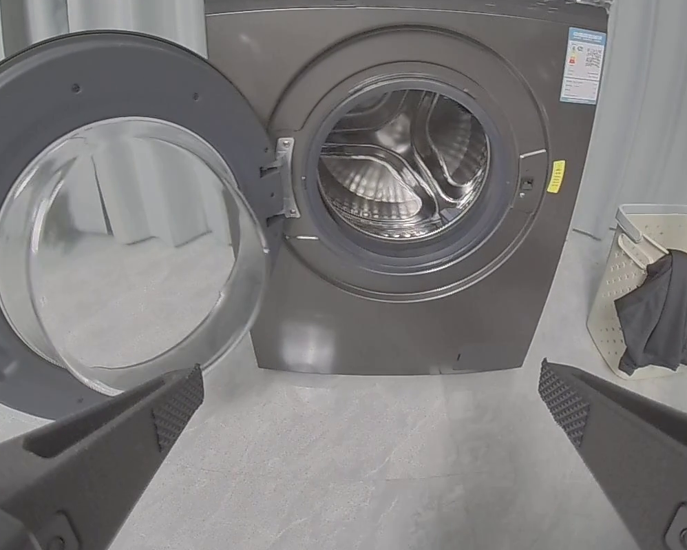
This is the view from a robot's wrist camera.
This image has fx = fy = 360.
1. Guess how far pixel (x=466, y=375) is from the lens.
Approx. 793 millimeters
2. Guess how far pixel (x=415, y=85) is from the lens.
Approx. 434 millimeters
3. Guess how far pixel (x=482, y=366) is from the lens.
Approx. 764 millimeters
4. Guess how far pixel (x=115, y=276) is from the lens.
Approx. 1097 millimeters
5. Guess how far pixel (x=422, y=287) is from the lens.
Approx. 638 millimeters
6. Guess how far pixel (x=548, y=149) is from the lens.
Approx. 473 millimeters
